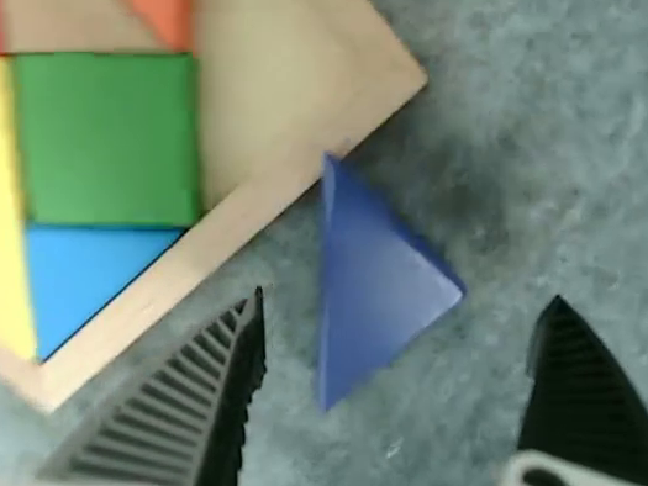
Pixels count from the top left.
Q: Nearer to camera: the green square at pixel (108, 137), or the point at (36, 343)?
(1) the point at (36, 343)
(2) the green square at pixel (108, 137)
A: (2) the green square at pixel (108, 137)
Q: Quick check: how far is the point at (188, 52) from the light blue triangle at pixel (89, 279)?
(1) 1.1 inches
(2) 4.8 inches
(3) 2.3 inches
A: (3) 2.3 inches
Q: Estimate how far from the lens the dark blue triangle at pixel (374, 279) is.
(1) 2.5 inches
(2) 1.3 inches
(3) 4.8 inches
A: (3) 4.8 inches
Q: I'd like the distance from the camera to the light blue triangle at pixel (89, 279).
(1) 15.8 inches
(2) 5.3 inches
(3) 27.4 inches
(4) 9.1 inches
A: (2) 5.3 inches
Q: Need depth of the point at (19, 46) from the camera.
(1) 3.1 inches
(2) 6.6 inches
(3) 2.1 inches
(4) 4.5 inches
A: (4) 4.5 inches
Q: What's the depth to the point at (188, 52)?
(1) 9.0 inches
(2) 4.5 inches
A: (2) 4.5 inches
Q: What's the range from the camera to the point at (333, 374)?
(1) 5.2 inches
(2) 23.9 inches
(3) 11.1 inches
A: (1) 5.2 inches
